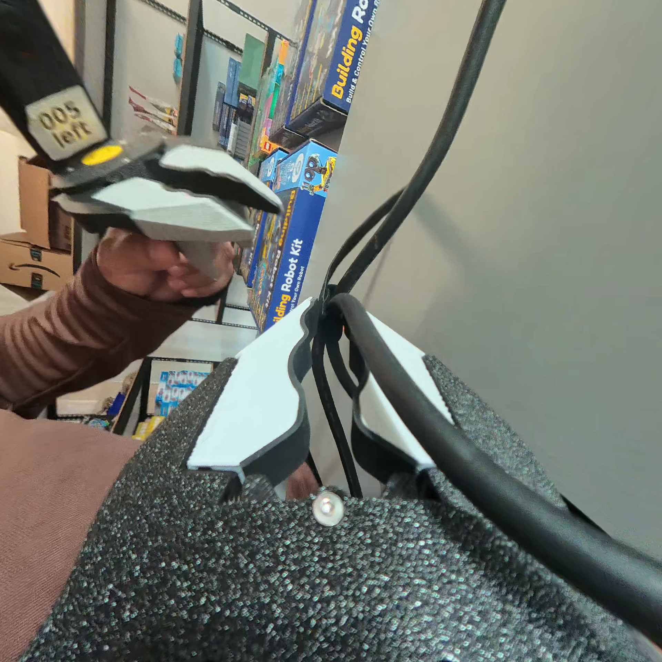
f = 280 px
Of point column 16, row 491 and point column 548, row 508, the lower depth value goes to point column 548, row 508.
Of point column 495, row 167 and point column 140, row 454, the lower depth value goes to point column 140, row 454.
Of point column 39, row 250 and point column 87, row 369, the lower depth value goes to point column 87, row 369.
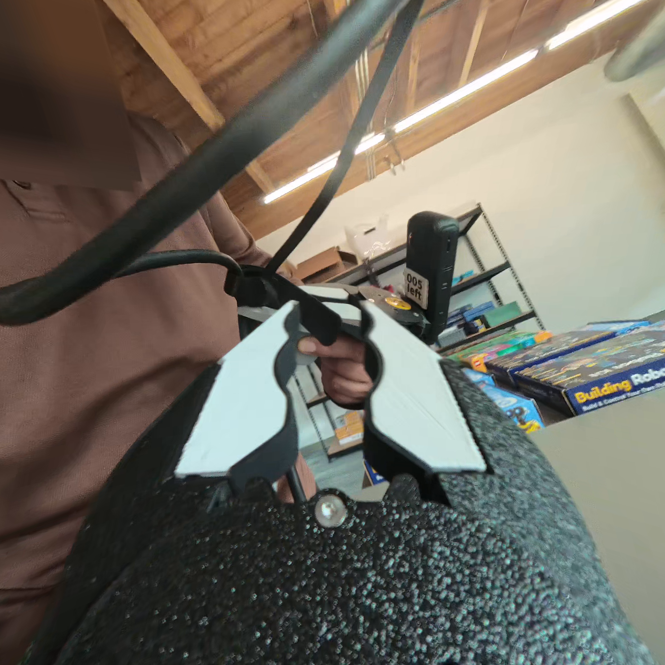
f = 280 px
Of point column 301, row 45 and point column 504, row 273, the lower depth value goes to point column 301, row 45.
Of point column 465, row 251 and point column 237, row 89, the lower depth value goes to point column 237, row 89.
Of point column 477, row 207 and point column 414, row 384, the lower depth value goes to point column 414, row 384.
